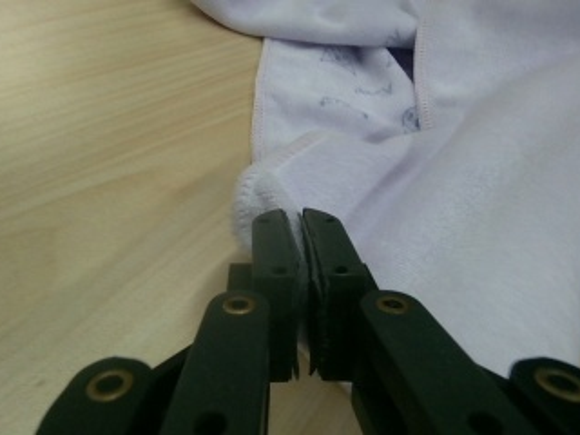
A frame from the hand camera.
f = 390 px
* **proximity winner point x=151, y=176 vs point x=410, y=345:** point x=410, y=345
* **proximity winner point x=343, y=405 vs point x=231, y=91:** point x=343, y=405
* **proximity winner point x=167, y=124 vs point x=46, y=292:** point x=46, y=292
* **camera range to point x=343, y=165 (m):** 0.170
